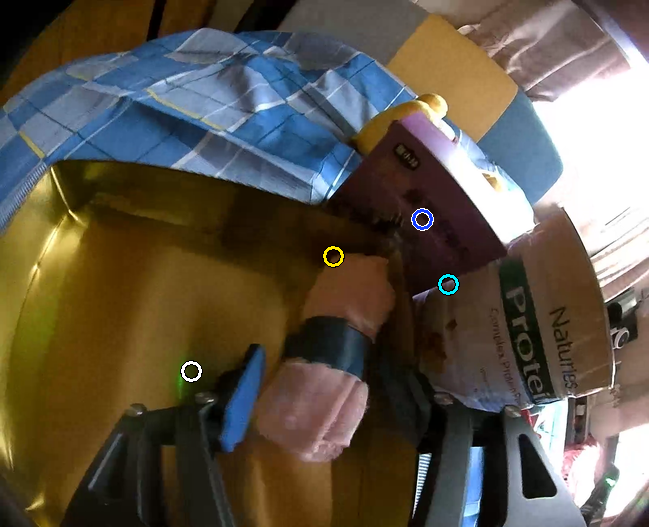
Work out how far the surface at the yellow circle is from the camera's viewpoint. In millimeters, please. 171 mm.
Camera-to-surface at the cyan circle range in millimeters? 162 mm.
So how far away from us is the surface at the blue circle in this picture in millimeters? 139 mm.
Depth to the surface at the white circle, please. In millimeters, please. 123 mm.
